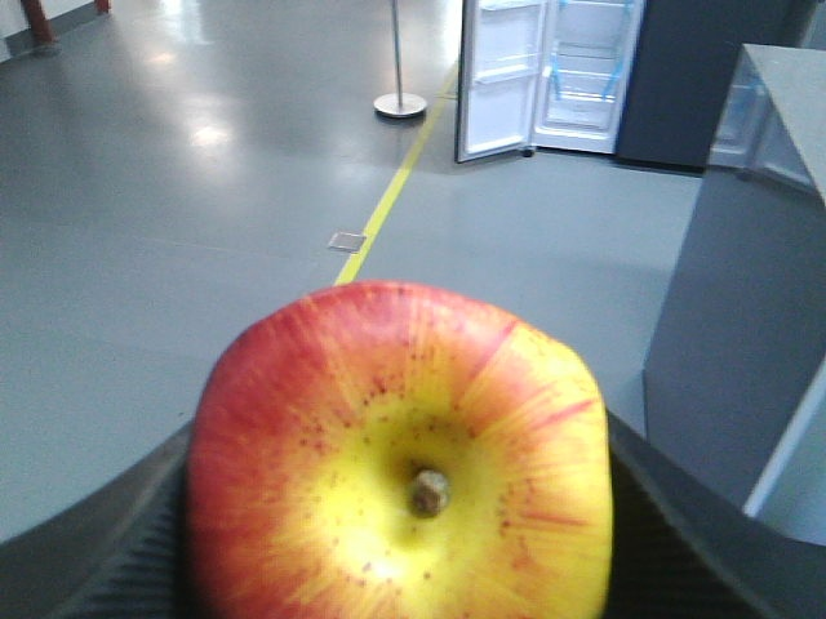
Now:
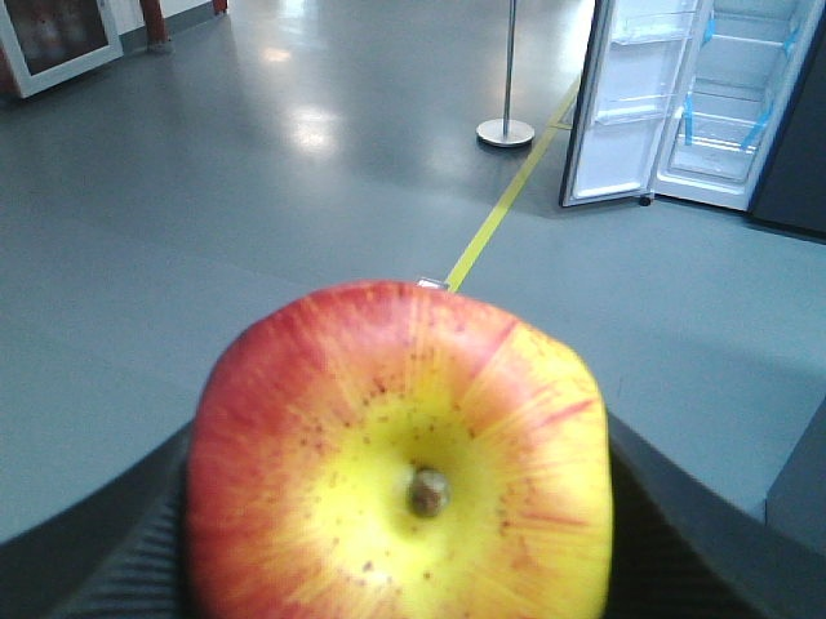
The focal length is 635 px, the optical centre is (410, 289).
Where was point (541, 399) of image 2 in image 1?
moved
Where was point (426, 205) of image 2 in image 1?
[335, 172]
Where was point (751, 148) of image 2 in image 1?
[610, 98]
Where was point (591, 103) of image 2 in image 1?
[471, 67]
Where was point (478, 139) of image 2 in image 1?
[376, 112]
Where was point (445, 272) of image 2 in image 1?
[361, 226]
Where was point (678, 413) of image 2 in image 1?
[568, 314]
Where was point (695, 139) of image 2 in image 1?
[563, 94]
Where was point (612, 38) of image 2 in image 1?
[481, 5]
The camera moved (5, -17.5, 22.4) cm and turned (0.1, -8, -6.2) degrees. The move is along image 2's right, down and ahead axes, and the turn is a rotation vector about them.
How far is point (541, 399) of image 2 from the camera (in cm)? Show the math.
Match in image 1: it moved, so can't triangulate
Depth ≈ 9.3 cm
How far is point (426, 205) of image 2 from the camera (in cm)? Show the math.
Match in image 1: (335, 172)
Lens distortion: small
Corrected for the turn = (335, 172) rotated by (-0.1, 8, 6.2) degrees = (437, 171)
Parallax in y = 171 − 205 = -34 px
Pixels from centre = 171 − 289 = -118 px
Depth = (focal length × move down − pixels from centre × move ahead) ÷ parallax = (635 × (-17.5) − (-118) × 22.4) ÷ (-34) = (-11112.5 − (-2643.2)) ÷ (-34) = -8469.3 ÷ (-34) = 249.1 cm
